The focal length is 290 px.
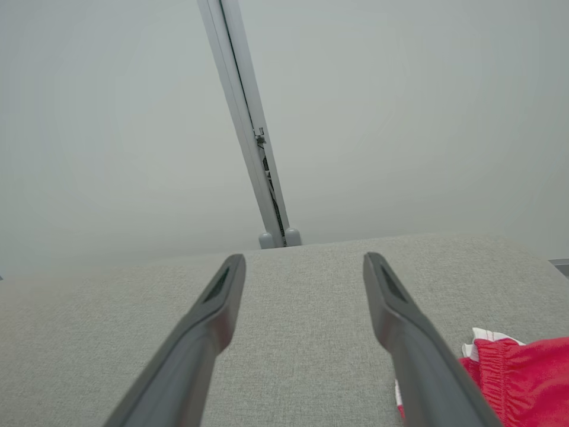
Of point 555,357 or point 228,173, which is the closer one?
point 555,357

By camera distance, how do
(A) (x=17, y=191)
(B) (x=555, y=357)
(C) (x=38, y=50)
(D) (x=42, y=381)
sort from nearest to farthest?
1. (B) (x=555, y=357)
2. (D) (x=42, y=381)
3. (C) (x=38, y=50)
4. (A) (x=17, y=191)

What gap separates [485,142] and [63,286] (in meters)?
0.88

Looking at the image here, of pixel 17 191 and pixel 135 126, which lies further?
pixel 17 191

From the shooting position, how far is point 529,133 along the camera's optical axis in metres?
0.58

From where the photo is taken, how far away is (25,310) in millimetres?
486

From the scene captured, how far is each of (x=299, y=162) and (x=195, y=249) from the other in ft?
1.26

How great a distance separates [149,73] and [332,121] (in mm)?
398

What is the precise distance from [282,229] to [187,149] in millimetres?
310

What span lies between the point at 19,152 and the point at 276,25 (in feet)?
2.32

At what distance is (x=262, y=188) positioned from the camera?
0.73 metres

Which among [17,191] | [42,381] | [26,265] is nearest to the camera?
[42,381]

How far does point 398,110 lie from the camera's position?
59.7cm

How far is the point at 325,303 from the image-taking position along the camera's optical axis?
1.155 ft

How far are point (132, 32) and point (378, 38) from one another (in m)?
0.48

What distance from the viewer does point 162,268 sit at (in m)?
0.51

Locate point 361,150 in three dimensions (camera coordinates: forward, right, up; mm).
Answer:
(653, 173, 141)

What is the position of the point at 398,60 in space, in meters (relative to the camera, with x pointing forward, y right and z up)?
(0.552, 0.221, 0.297)

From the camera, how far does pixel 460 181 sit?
2.139ft

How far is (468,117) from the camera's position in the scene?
582 millimetres

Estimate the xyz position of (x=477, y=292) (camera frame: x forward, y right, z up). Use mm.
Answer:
(324, 222, -91)

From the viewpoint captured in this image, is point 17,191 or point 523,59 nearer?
point 523,59

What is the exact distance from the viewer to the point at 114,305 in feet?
1.45
